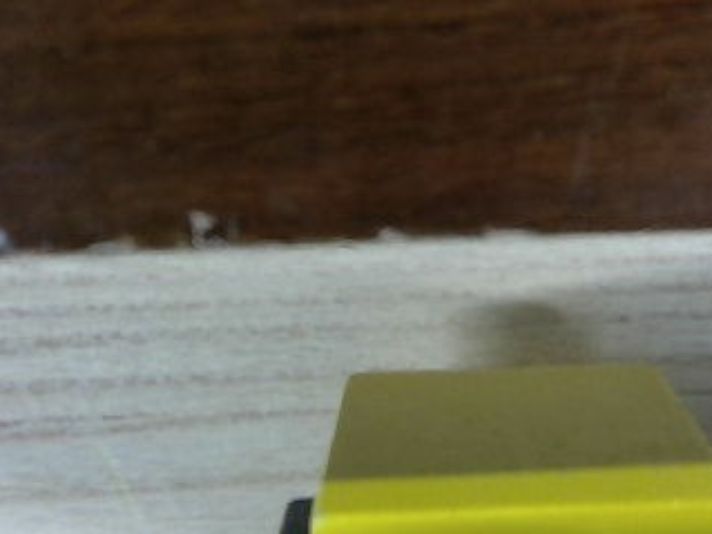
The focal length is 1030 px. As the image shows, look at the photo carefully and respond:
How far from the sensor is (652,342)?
0.19 meters

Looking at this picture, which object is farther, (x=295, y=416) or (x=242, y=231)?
(x=295, y=416)

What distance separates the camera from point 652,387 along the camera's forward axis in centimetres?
15.5

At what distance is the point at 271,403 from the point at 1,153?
104mm

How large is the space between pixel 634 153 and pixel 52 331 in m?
0.13

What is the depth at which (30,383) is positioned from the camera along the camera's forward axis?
0.20 m

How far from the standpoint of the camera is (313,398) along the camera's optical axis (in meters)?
0.20

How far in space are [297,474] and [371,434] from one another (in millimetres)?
60

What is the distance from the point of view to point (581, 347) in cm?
19.3

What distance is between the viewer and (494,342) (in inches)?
7.63

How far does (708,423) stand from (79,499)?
0.394 feet

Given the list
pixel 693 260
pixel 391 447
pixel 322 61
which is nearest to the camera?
pixel 322 61

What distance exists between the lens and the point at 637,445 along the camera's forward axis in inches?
5.40

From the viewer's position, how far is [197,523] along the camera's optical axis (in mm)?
205

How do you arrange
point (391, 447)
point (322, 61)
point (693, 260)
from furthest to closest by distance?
point (693, 260) → point (391, 447) → point (322, 61)

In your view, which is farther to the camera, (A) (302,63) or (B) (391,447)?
(B) (391,447)

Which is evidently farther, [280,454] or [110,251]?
[280,454]

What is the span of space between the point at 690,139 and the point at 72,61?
0.06 meters

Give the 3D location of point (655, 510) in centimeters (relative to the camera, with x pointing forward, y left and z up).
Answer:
(12.2, -3.5, -2.9)

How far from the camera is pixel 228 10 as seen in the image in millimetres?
99

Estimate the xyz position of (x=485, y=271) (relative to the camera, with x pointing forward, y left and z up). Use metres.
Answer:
(0.190, -0.024, -0.001)

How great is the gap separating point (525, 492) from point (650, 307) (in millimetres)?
75

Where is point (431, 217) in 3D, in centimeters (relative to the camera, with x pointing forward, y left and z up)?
(10.1, -0.7, 0.5)
